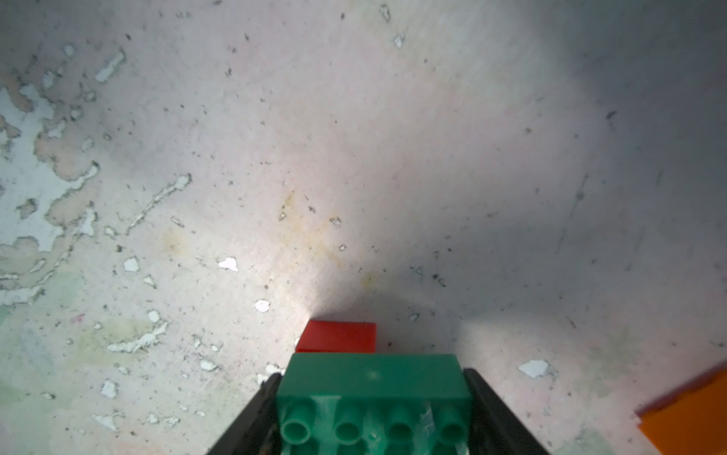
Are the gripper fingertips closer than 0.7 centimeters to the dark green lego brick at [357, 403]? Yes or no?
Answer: No.
